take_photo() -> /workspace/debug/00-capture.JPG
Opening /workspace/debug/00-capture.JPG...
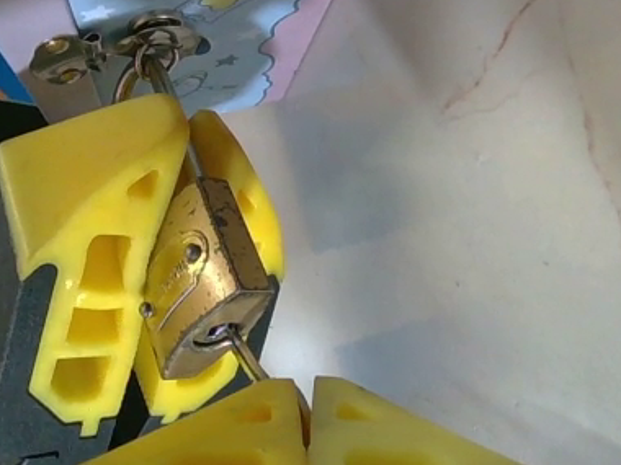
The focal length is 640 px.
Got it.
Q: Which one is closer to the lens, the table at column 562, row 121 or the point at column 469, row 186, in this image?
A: The table at column 562, row 121
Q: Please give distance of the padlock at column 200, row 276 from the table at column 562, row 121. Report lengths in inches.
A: 2.5 inches
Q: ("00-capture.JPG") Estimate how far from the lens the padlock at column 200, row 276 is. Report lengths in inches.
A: 4.5 inches
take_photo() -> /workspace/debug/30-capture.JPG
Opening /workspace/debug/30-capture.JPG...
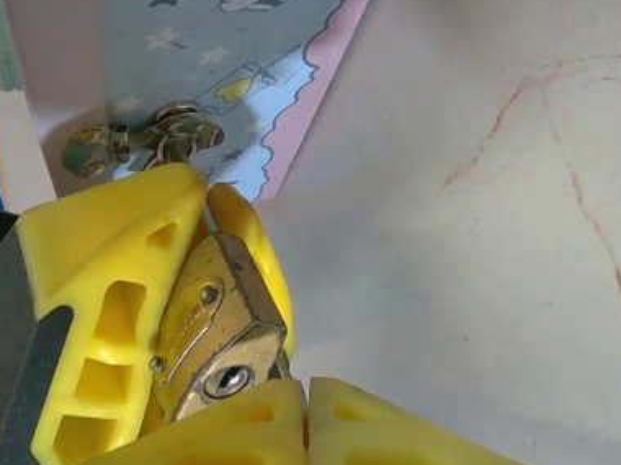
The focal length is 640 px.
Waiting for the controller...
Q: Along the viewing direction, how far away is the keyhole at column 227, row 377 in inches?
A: 4.6 inches
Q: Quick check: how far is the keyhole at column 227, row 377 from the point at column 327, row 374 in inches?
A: 5.2 inches
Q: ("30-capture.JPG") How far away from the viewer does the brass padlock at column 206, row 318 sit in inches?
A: 4.6 inches
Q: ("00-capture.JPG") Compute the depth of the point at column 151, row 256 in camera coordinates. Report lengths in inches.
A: 4.7 inches
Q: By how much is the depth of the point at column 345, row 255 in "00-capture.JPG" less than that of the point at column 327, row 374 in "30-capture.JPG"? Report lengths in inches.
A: 1.8 inches
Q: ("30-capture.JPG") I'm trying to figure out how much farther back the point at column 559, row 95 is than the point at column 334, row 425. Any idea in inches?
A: 0.9 inches
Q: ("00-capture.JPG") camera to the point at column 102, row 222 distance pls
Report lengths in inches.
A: 4.3 inches
